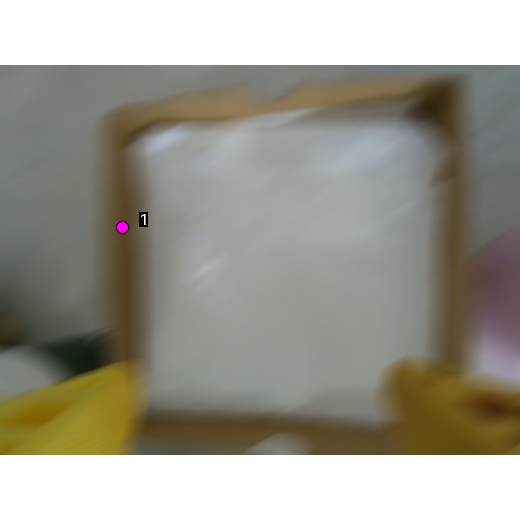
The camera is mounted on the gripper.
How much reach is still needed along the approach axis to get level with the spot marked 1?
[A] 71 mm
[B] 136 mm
[B]
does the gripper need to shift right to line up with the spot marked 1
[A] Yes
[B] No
[B]
